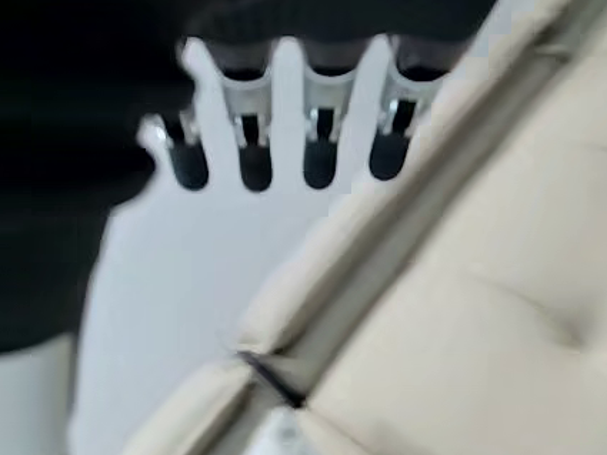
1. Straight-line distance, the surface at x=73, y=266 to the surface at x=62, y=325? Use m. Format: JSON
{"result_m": 0.015}
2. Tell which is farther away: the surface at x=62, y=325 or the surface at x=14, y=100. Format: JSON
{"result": "surface at x=62, y=325"}
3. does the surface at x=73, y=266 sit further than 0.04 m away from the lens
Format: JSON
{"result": true}
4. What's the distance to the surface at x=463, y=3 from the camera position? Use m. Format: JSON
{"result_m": 0.076}
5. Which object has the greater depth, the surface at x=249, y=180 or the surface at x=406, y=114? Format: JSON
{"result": "surface at x=249, y=180"}
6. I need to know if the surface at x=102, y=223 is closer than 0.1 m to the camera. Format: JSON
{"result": true}
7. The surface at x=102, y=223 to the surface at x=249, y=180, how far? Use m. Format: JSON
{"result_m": 0.149}
